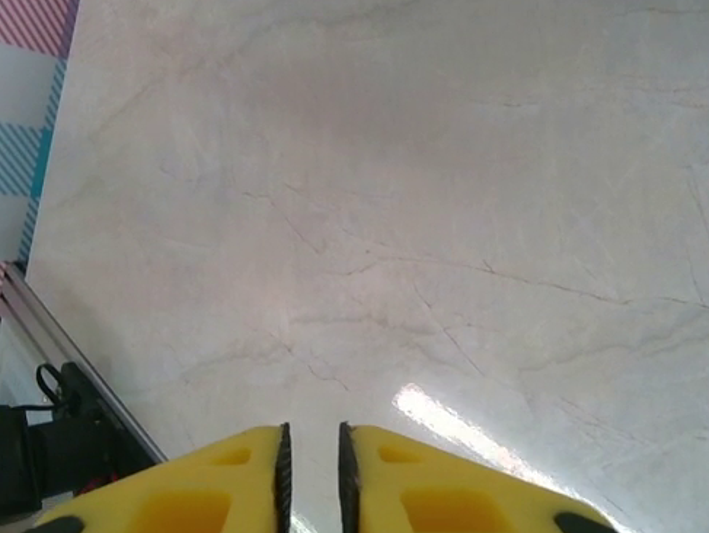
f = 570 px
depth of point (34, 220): 689 millimeters
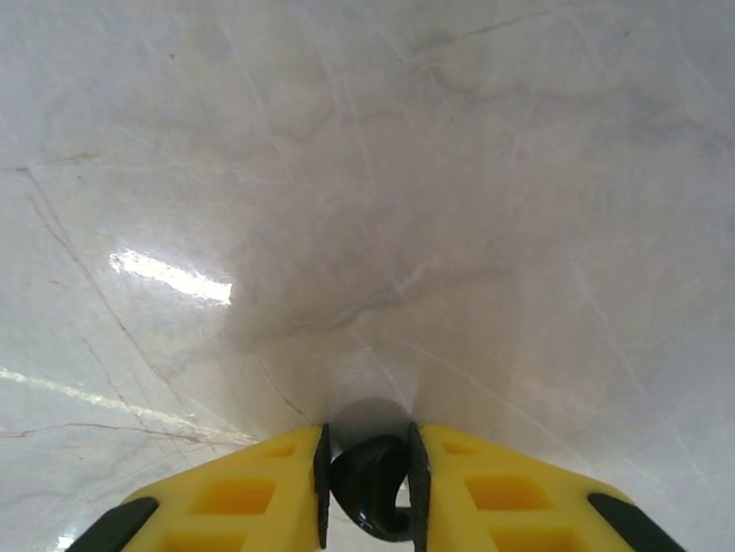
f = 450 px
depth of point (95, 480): 99 millimeters
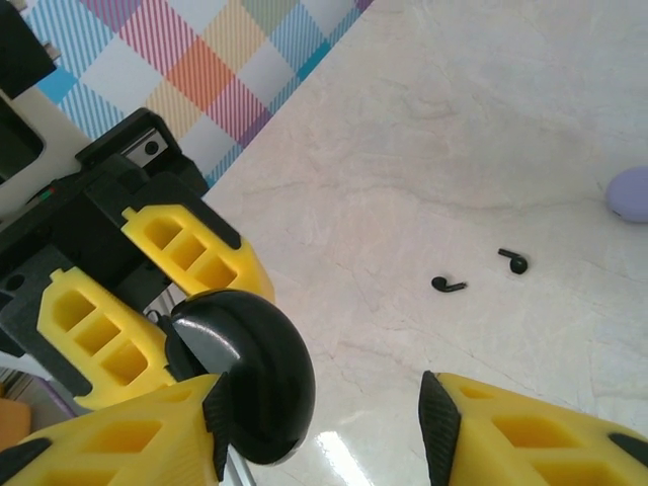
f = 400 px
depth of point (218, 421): 83 millimeters
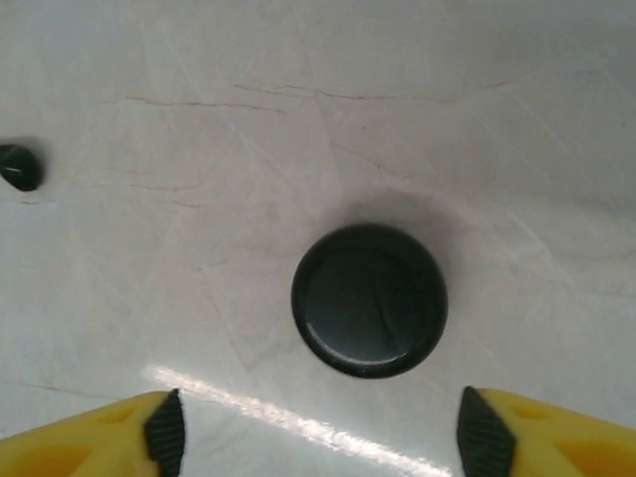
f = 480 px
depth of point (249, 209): 169 millimeters
